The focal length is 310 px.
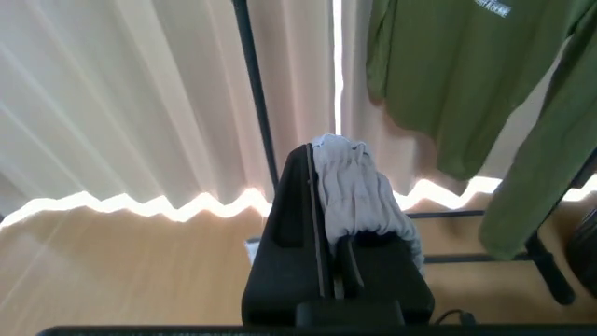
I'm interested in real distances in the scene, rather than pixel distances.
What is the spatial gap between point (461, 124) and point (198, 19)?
615 mm

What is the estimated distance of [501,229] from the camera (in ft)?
2.047

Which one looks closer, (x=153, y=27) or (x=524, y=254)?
(x=153, y=27)

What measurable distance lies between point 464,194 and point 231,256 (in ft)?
2.704

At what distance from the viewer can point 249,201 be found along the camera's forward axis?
1181mm

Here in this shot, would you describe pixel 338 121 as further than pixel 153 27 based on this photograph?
Yes

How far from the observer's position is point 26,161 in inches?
43.85

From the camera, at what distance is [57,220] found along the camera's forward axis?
126.3 centimetres

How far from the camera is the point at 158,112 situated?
0.931 meters

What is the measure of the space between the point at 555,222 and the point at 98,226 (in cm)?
161.6

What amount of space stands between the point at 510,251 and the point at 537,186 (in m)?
0.210

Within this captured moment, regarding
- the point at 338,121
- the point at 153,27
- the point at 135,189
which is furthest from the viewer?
the point at 135,189

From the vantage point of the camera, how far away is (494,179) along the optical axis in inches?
40.47

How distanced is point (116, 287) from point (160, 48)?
0.801 metres

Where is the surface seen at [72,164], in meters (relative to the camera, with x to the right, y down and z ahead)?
(-0.806, -0.007, 1.114)

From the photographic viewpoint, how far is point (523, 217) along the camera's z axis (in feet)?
1.866

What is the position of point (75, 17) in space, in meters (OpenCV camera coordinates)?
(-0.506, -0.346, 0.710)

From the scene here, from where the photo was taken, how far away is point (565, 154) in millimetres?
448

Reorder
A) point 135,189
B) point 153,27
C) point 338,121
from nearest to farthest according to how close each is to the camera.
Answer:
point 153,27 < point 338,121 < point 135,189

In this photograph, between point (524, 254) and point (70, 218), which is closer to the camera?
point (524, 254)

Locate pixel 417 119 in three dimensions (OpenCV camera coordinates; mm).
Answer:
(287, -111, 712)

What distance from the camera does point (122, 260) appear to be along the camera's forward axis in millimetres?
1097

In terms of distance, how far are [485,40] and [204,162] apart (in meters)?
0.844
